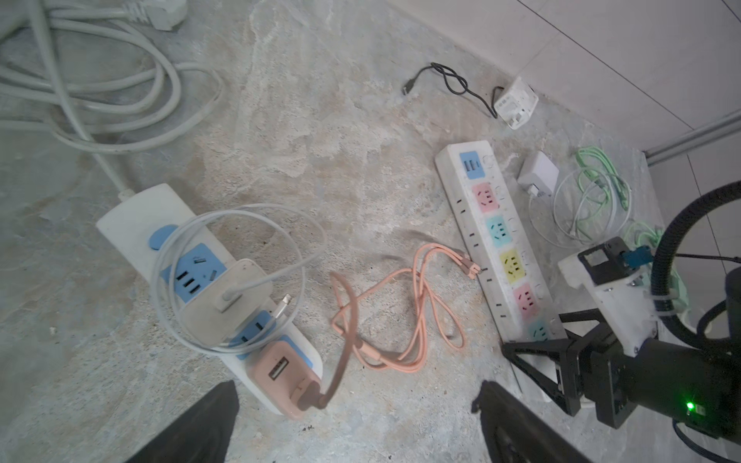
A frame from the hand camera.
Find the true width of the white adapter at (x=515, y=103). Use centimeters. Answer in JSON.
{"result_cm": 6.6}
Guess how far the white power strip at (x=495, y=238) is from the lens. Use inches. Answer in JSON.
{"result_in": 12.6}
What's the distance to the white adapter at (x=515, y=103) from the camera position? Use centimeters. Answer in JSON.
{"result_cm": 41.0}
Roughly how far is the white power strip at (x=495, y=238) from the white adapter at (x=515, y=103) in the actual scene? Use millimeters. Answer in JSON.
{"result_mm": 236}
